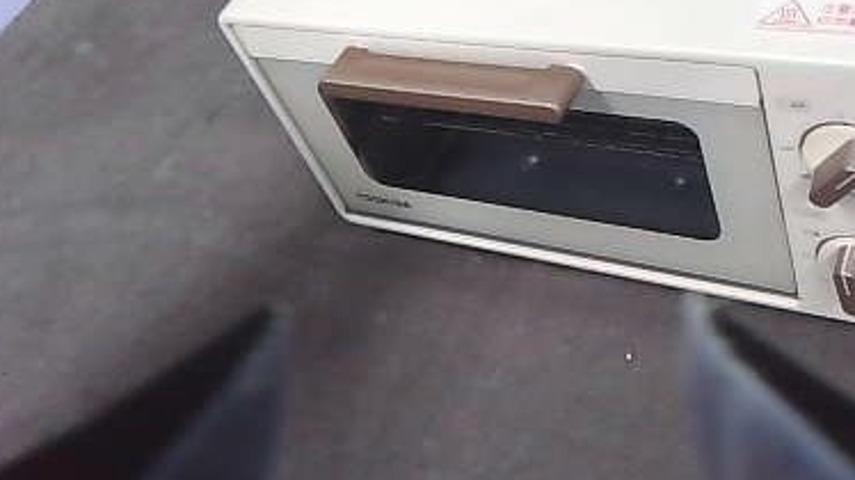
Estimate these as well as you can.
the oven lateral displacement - Right 2.6 inches
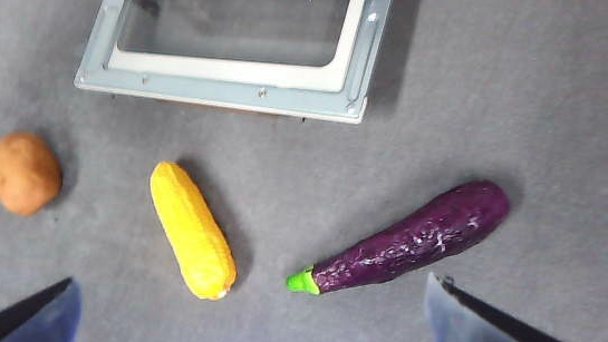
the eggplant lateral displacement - Right 4.3 inches
